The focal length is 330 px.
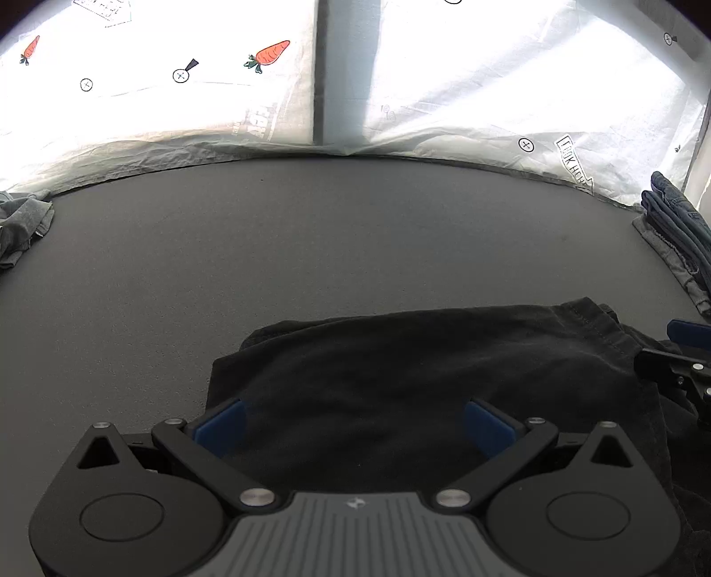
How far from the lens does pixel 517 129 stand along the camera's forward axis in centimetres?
42.9

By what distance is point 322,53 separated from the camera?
13.26 inches

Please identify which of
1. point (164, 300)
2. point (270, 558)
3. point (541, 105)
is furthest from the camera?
point (541, 105)

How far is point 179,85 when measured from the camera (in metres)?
0.346

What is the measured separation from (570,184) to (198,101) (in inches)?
26.27

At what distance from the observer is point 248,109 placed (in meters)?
0.399

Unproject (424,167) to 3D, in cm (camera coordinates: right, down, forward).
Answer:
(11.0, -25.5, 49.2)

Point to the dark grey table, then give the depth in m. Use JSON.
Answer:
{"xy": [310, 231], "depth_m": 0.379}

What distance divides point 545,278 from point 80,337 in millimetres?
525

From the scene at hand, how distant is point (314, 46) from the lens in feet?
1.074

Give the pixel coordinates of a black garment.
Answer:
[422, 368]

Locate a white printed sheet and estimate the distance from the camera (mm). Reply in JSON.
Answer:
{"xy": [467, 89], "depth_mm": 379}

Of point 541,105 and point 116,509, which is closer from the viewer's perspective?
point 116,509

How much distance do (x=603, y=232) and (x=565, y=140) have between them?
17.8cm

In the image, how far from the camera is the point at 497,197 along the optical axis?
45.1cm

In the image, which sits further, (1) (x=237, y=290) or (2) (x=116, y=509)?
(1) (x=237, y=290)

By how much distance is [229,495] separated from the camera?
61mm

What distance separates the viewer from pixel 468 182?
0.471 metres

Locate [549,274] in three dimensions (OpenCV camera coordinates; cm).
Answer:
(22.8, -6.0, 34.5)

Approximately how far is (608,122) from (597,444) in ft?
2.086
